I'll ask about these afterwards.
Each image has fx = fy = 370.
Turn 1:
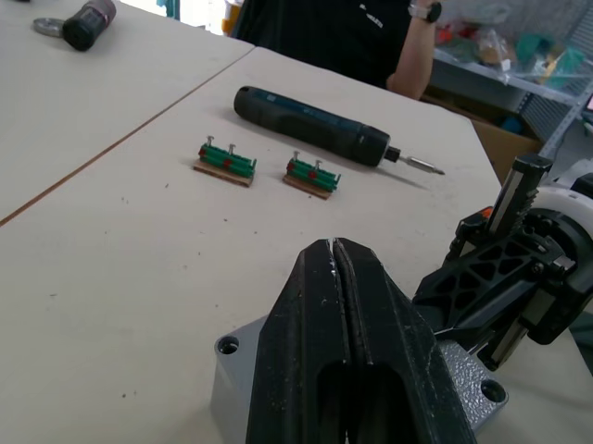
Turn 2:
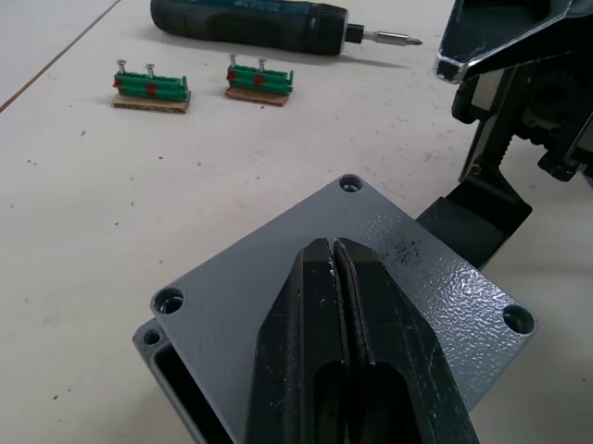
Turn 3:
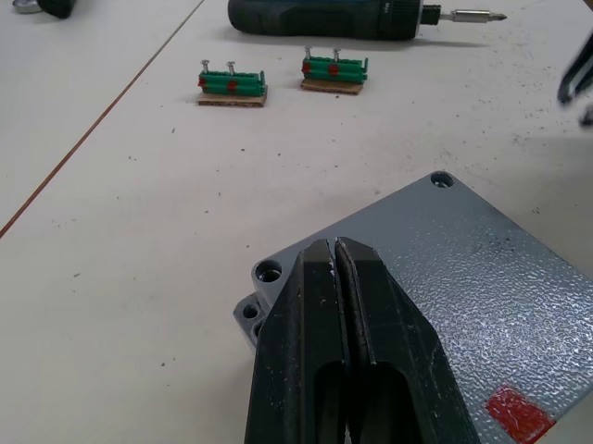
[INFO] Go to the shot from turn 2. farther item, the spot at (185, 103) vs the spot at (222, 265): The spot at (185, 103).
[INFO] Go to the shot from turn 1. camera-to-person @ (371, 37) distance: 89 centimetres.
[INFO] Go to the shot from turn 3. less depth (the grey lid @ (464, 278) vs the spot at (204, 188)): The grey lid @ (464, 278).
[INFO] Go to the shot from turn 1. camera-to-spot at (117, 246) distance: 22 centimetres.
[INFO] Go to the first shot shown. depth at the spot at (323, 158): 37 centimetres.
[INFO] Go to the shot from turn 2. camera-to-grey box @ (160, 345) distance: 10 centimetres.
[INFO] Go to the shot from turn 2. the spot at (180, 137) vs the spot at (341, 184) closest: The spot at (341, 184).
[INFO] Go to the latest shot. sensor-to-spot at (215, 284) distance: 17 centimetres.
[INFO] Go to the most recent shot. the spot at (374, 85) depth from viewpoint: 27 centimetres.
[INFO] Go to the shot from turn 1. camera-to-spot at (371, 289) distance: 7 centimetres.
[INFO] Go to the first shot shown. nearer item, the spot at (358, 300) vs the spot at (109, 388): The spot at (358, 300).
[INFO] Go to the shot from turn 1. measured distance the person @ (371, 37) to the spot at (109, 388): 94 centimetres.
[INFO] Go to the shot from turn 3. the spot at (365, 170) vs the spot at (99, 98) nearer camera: The spot at (365, 170).
